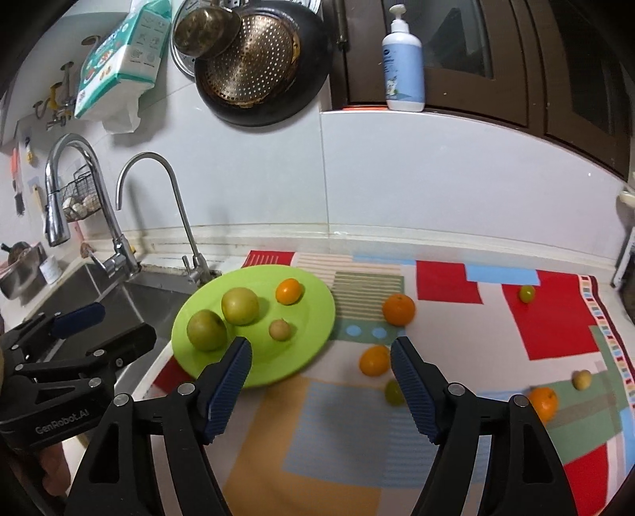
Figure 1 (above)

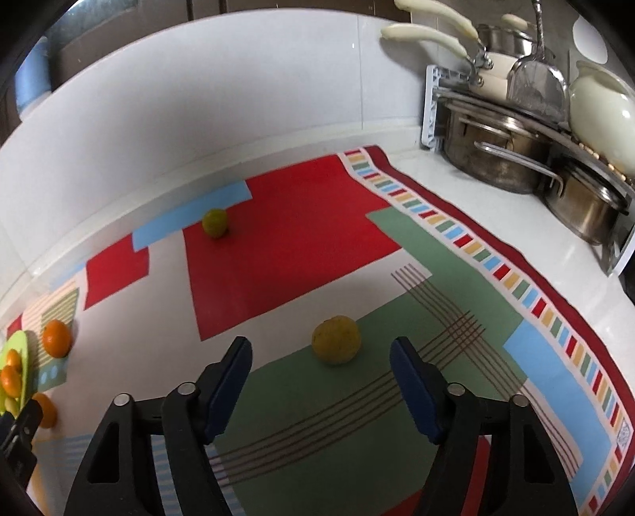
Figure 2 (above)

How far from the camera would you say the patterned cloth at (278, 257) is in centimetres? 20.4
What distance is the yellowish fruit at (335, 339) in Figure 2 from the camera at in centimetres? 12.6
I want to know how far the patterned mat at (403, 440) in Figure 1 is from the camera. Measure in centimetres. 17.1
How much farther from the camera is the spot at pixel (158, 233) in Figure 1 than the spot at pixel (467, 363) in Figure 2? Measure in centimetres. 38.7
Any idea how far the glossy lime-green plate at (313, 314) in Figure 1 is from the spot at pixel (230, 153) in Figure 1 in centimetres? 30.5
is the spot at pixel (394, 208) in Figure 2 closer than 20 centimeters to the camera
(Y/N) N
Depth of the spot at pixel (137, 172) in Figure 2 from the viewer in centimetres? 21.6
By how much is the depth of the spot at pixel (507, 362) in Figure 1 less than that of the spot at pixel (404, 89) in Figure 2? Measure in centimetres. 9.6
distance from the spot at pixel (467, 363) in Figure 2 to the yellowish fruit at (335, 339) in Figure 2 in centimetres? 8.8
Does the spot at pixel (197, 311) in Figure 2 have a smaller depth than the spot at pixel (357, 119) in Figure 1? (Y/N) Y
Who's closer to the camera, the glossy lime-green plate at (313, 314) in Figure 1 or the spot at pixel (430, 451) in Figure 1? spot at pixel (430, 451) in Figure 1
